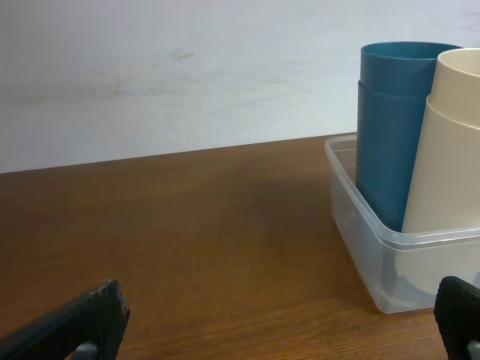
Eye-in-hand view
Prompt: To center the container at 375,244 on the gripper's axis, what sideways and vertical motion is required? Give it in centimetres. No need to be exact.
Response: right by 7 cm and down by 8 cm

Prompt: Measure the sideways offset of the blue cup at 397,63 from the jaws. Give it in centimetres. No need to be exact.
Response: right by 9 cm

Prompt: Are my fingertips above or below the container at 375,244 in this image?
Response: below

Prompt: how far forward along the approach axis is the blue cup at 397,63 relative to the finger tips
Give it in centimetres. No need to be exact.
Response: 20 cm

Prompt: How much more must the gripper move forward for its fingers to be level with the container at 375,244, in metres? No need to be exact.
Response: 0.13 m

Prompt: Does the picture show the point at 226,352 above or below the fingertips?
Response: below

